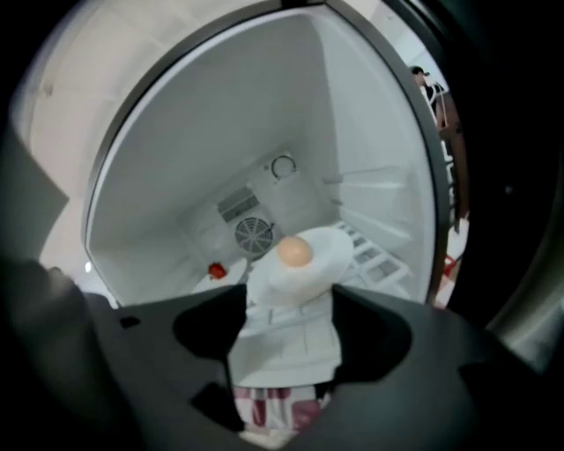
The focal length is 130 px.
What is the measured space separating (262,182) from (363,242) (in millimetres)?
203

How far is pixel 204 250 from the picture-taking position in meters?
0.299

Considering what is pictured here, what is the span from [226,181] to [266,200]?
0.092 metres

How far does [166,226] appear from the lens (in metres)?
0.249

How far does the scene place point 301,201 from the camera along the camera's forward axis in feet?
0.850

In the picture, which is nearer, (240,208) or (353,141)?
(353,141)

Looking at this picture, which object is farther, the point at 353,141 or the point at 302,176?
the point at 302,176

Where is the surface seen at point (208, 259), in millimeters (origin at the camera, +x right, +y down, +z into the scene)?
(-194, 93, 305)

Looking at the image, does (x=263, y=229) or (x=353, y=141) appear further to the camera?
(x=263, y=229)

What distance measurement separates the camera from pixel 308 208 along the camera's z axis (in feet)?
0.863

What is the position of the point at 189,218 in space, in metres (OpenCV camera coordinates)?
(-0.223, -0.012, 0.275)

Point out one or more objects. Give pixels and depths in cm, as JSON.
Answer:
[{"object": "fan vent", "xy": [253, 236], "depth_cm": 27.8}, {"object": "pale brown egg", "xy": [294, 251], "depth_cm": 15.8}, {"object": "white plate", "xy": [311, 263], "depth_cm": 17.1}]

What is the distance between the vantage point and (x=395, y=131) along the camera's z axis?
0.050m

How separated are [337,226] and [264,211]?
14.4 centimetres

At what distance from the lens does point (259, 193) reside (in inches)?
10.10

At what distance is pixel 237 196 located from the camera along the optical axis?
10.23 inches

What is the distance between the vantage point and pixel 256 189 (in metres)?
0.255

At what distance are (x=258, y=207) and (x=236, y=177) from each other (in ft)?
0.246
